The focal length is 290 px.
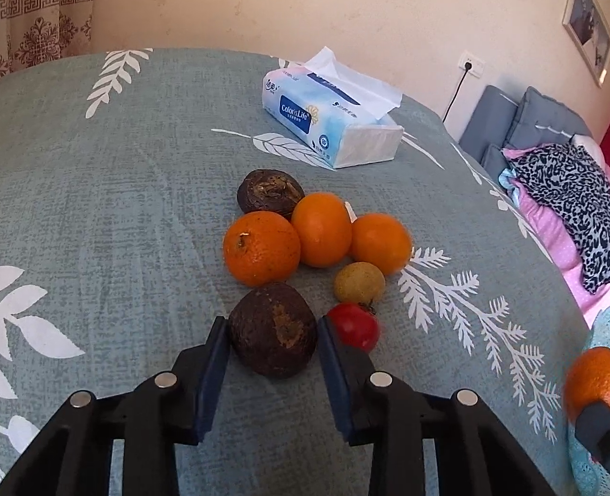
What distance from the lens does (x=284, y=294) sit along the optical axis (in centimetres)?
12.2

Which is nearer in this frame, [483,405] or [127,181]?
[483,405]

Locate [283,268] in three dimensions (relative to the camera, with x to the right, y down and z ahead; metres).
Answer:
(-0.010, 0.010, 0.140)

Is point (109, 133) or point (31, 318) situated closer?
point (31, 318)

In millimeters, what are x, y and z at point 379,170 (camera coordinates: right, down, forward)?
(72, -73, 268)

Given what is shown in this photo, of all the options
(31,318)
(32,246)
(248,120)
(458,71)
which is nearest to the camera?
(31,318)

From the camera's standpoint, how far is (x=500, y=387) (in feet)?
0.502

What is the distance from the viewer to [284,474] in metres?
0.095

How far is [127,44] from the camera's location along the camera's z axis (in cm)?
64.6

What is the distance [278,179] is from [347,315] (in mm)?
92

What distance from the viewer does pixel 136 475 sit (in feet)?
0.129

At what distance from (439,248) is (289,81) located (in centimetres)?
20.7

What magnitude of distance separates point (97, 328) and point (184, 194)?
3.98 inches

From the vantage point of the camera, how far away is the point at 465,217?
0.271 meters

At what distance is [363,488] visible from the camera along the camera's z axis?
98 mm

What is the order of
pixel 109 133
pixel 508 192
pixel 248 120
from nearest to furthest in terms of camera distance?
1. pixel 109 133
2. pixel 248 120
3. pixel 508 192

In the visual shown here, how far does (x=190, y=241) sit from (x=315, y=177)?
0.372 feet

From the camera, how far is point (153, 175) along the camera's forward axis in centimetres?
17.7

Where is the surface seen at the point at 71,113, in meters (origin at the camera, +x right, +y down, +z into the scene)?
(-0.226, -0.137, 0.199)

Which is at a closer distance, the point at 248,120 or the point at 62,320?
the point at 62,320

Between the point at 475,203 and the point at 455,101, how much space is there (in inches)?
48.87

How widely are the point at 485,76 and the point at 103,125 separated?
1.625 meters

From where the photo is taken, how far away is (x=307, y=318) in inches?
4.73
